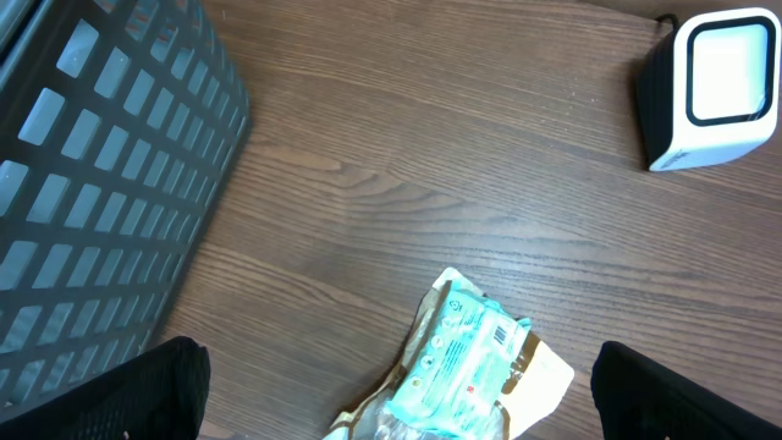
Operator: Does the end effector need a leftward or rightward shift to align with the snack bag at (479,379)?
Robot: right
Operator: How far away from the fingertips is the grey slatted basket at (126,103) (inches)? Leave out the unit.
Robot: 8.9
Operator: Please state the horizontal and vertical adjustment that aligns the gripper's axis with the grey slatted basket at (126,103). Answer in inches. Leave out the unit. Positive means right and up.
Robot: (-6.0, 1.3)
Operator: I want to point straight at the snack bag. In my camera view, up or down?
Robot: down
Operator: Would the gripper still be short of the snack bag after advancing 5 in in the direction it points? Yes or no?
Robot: Yes
